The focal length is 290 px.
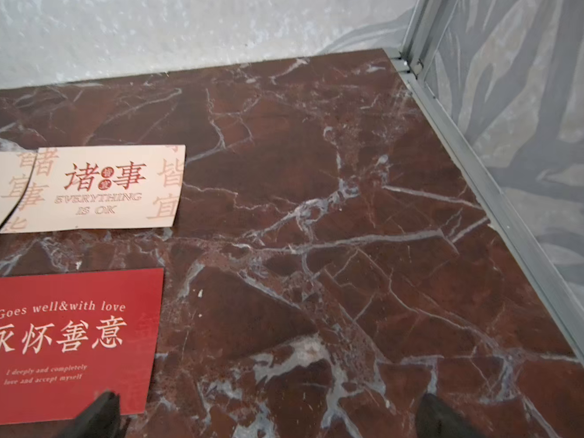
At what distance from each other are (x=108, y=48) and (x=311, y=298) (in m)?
0.381

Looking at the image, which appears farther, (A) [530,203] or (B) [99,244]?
(A) [530,203]

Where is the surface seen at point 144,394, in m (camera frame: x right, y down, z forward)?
(-0.093, 0.103, 0.172)

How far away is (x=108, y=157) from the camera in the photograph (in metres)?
0.278

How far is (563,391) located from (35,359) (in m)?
0.348

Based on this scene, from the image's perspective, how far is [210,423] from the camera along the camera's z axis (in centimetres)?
17.2

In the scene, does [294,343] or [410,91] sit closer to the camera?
[294,343]

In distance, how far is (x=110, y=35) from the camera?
35.4cm

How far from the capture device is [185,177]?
0.276 m

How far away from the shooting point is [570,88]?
0.925 ft

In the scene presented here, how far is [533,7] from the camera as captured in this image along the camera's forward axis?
0.305 metres

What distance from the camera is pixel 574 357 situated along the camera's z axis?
0.213 m

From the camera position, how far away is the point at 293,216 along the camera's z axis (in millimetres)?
259

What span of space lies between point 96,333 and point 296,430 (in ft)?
0.490

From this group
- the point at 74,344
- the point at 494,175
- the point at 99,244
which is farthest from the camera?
the point at 494,175

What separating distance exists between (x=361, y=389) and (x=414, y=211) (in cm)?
14.8

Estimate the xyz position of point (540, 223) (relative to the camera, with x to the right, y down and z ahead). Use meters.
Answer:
(0.241, 0.006, 0.314)

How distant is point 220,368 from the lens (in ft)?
0.621

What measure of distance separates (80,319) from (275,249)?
152 mm

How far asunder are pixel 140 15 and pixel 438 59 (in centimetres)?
38.4

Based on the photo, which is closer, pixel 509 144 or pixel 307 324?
pixel 307 324

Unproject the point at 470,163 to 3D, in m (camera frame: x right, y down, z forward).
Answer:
(0.203, -0.058, 0.365)

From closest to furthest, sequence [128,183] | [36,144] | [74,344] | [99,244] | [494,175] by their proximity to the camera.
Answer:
[74,344] < [99,244] < [128,183] < [36,144] < [494,175]
